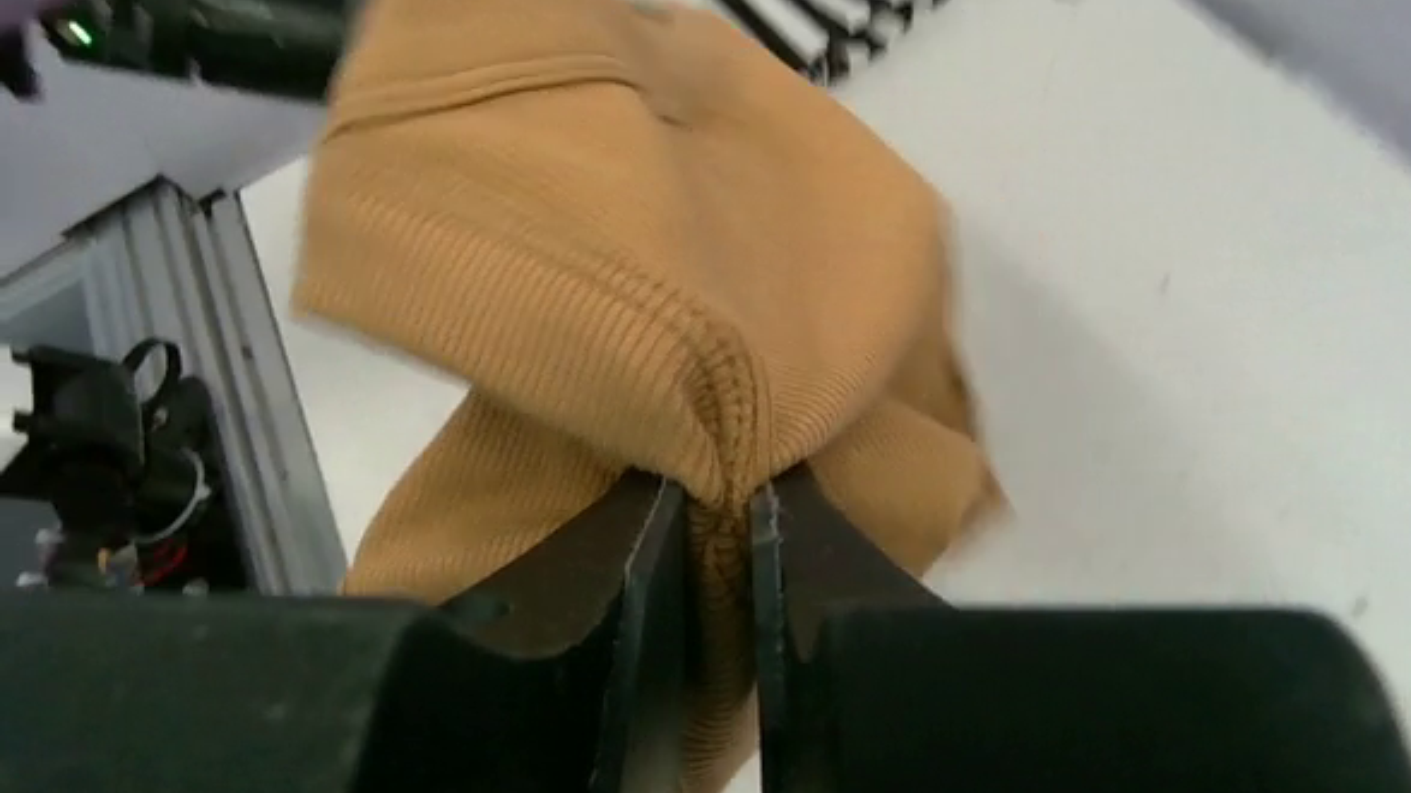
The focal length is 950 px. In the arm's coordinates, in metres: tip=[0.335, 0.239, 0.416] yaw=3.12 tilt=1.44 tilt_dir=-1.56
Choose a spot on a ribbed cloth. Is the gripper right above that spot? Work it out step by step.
Ribbed cloth: pixel (585, 203)
Spot straight below the gripper: (730, 436)
Gap right in the image ~ -0.010 m
Gap up in the image ~ 0.015 m
Image right, in the arm's axes = (cos(yaw), sin(yaw)) = (cos(3.12), sin(3.12)) = (-1.000, 0.022)
Image up, in the arm's axes = (-sin(yaw), cos(yaw)) = (-0.022, -1.000)
Move = gap right * image right + gap up * image up = -0.010 * (-1.000, 0.022) + 0.015 * (-0.022, -1.000) = (0.010, -0.015) m
Goal = tip + move = (0.335, 0.239) + (0.010, -0.015) = (0.345, 0.224) m
Length of the move = sqrt(0.010**2 + (-0.015)**2) = 0.018 m
Lined up (within 0.02 m)? 0.018 < 0.02, so yes
